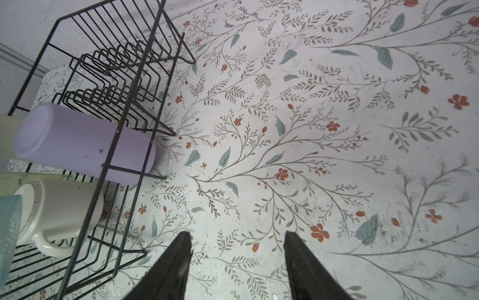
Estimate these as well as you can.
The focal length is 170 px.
Q: Which way is the white mug at pixel 55,201, left or right of the gripper jaws?
A: left
Q: You're trying to reach the lilac tumbler. Move left or right?
A: left
Q: Project the fingertip-to-white mug at pixel 55,201 vector onto the approach axis: how long is it? In m, please.
A: 0.115 meters
Q: Which way in the onboard image, up or down, gets the tool pointing at the lilac tumbler?
A: up
